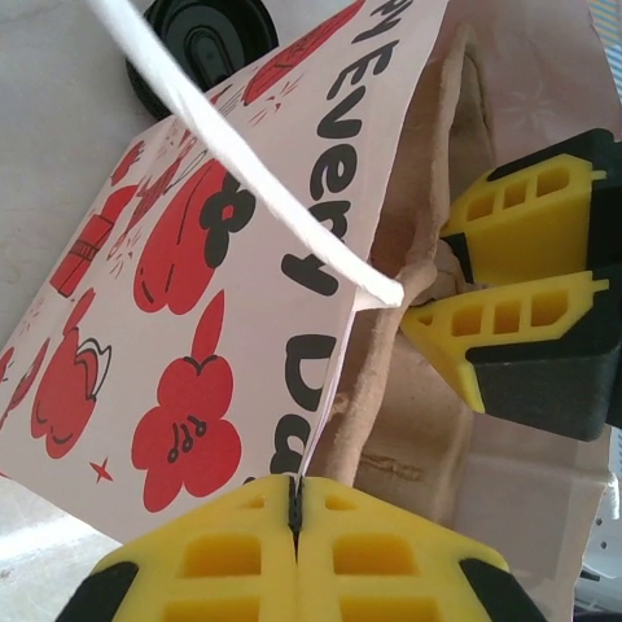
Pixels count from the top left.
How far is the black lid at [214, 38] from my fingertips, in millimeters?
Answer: 324
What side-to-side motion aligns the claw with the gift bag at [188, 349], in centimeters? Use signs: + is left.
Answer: 3.1
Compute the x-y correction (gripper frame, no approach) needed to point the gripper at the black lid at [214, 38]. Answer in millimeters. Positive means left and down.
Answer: [51, -89]
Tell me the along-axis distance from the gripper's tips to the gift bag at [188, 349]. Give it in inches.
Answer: 2.4
